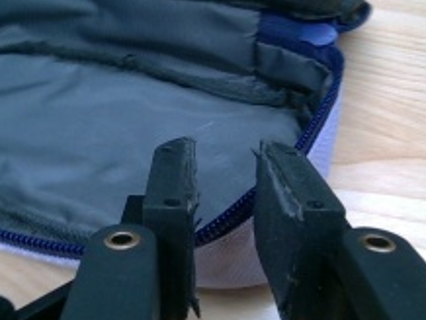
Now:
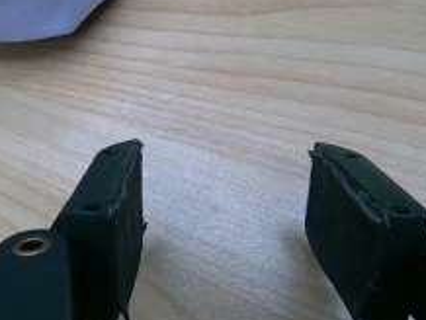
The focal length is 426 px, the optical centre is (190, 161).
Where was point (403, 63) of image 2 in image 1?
out of view
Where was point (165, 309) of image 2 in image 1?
out of view
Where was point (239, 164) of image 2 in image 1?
out of view
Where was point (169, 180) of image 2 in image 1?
out of view
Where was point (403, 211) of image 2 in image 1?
on the gripper
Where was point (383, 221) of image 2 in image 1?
on the gripper
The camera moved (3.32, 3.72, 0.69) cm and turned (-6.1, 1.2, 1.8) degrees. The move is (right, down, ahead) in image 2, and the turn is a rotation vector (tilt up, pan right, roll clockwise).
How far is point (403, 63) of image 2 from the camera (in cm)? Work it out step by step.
Same point in image 1: out of view, so can't triangulate
Depth ≈ 14.5 cm
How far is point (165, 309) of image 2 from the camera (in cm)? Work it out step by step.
Same point in image 1: out of view, so can't triangulate
Depth ≈ 10.5 cm
